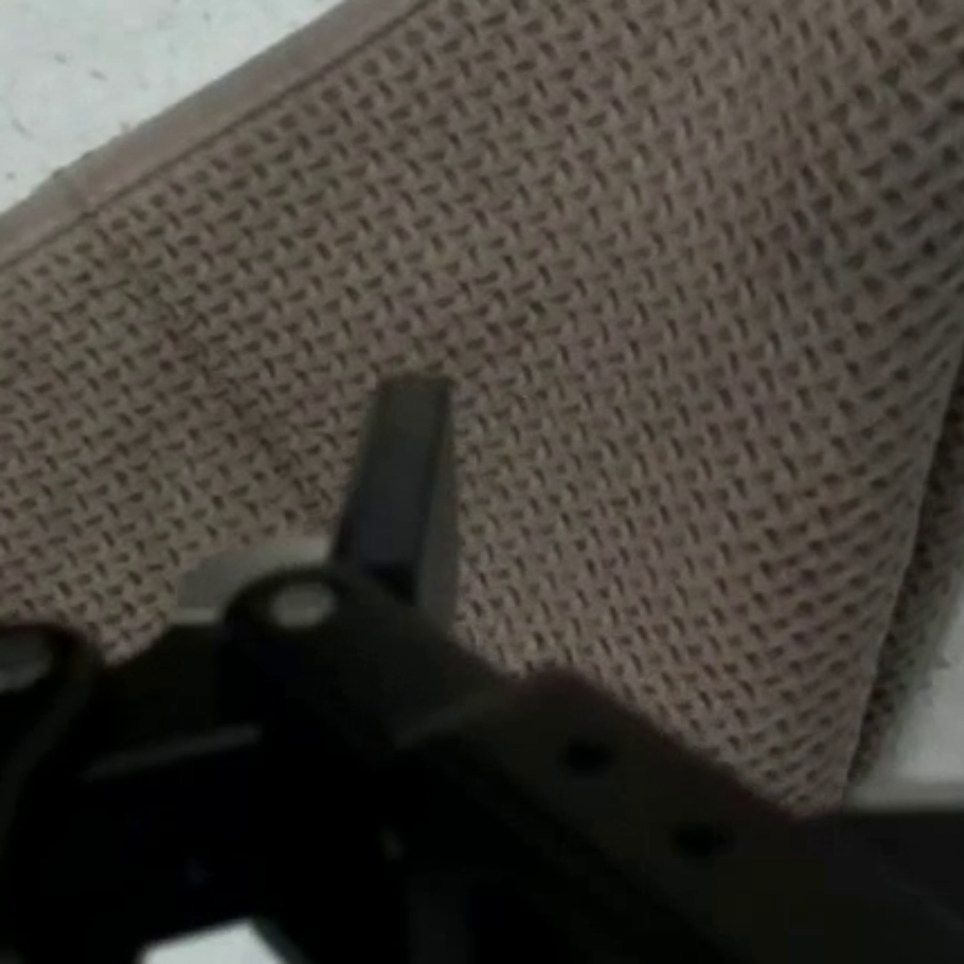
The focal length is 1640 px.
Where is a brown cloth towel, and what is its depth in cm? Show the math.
Position in the image: (677, 171)
Opposite edges: (325, 17), (859, 740)
Size in pixels = √((859 - 325)² + (740 - 17)²) = 899 px
Physical size ≈ 13.5 cm
Distance from the camera = focal length × physical size / size in pixels = 1640 × 13.5 / 899 = 24.6 cm
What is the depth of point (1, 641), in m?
0.11
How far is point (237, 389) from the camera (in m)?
0.27
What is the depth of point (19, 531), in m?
0.28
